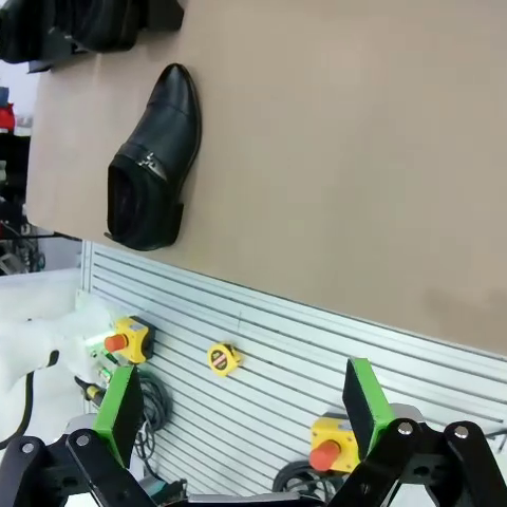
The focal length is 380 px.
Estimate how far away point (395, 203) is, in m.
0.379
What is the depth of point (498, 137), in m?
0.304
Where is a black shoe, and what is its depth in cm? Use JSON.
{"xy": [150, 166], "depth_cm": 48.6}
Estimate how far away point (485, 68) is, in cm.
29.9
